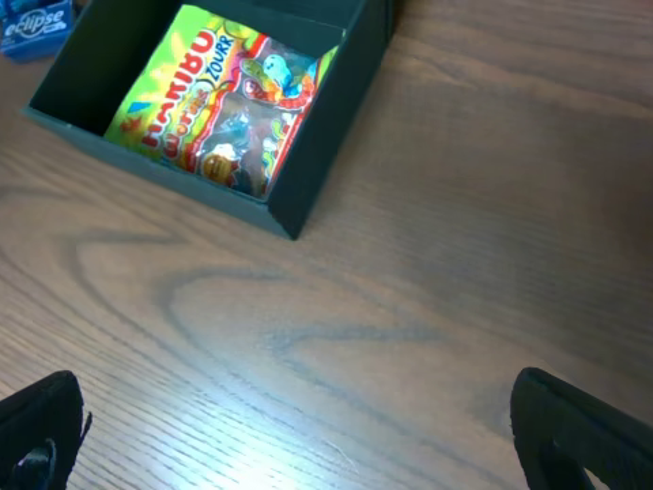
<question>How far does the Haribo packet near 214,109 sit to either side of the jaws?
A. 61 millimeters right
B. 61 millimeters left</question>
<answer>B</answer>
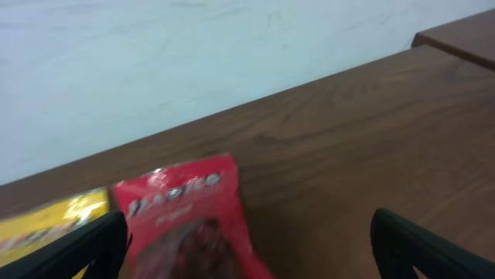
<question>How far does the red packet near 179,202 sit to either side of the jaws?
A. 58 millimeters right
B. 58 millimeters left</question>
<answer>B</answer>
